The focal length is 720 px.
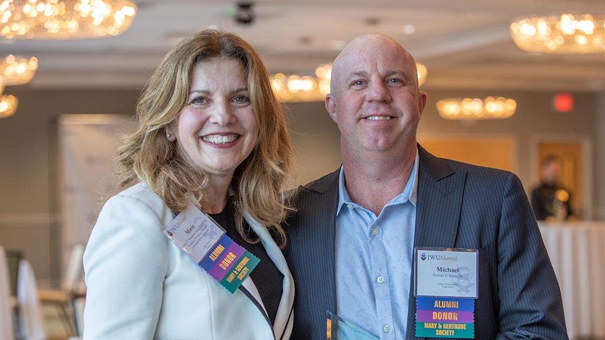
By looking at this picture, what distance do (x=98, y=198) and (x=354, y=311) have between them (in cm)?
78

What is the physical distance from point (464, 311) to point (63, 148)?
33.8ft

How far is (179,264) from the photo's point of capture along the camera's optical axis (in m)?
1.75

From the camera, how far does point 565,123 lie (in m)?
13.9

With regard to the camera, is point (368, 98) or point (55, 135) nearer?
point (368, 98)

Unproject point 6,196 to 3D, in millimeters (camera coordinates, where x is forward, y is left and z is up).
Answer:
(11672, 4787, -434)

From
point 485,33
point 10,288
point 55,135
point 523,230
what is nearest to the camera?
point 523,230

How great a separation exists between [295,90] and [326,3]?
3287 millimetres

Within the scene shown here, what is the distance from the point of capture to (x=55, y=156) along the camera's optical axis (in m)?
11.8

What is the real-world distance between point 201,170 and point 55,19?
3.71 meters

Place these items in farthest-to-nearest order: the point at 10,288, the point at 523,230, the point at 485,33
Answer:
1. the point at 485,33
2. the point at 10,288
3. the point at 523,230

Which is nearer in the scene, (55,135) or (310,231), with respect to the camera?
(310,231)

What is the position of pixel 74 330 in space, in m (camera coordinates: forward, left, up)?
(7.42, 2.34, -1.65)

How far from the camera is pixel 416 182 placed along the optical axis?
83.6 inches

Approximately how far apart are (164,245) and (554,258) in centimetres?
623

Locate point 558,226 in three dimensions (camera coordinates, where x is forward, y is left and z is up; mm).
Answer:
(7387, -2619, -577)

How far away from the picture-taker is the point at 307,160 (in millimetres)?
12750

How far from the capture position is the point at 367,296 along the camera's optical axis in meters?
2.02

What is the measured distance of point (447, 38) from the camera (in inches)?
380

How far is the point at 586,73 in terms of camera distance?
40.7ft

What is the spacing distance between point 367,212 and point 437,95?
11295mm

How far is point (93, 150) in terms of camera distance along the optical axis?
37.1 ft

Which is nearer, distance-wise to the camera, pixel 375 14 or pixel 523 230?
pixel 523 230
